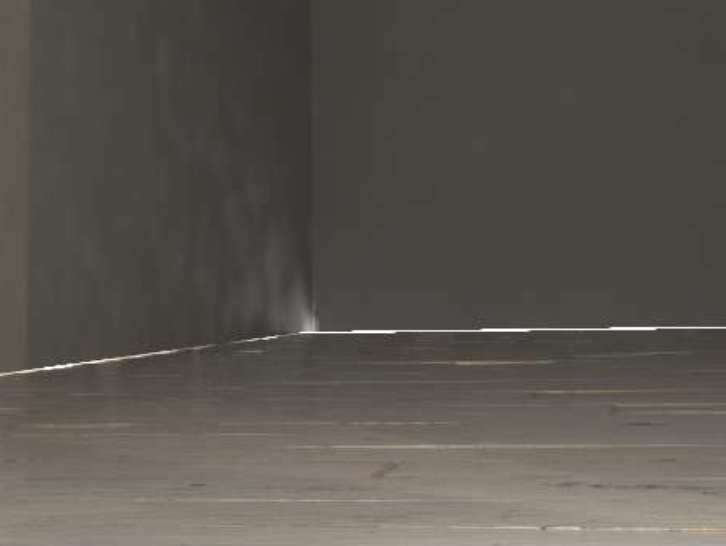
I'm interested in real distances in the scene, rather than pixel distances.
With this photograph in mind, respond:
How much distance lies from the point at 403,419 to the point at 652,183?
15.7 feet

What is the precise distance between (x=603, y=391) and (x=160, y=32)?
272cm

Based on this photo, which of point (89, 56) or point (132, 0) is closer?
point (89, 56)

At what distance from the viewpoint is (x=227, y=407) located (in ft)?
8.51

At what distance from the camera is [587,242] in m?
6.84

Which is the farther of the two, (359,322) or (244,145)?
(359,322)

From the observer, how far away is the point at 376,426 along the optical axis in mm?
2170

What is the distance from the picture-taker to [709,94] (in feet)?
22.1

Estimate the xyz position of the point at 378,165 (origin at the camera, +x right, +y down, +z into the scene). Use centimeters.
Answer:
(8, -54, 706)

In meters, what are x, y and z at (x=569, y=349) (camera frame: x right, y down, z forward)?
(0.68, 0.25, 4.58)

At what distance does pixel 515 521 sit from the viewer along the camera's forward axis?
4.10 feet

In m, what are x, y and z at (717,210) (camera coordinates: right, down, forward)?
(1.72, -0.30, 6.72)

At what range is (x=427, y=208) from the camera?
701 cm

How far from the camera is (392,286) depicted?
7041mm

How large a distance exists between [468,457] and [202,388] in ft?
4.71

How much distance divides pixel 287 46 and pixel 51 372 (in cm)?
315

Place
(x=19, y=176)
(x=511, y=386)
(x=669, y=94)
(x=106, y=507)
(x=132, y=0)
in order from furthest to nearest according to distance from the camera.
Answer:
(x=669, y=94)
(x=132, y=0)
(x=19, y=176)
(x=511, y=386)
(x=106, y=507)

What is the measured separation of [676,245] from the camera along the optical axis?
6.76 m

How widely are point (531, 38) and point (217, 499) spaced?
572 cm

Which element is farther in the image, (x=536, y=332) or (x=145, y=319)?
(x=536, y=332)

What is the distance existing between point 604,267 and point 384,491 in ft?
18.0

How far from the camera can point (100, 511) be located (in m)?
1.38

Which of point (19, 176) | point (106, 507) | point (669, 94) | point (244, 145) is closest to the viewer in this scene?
point (106, 507)
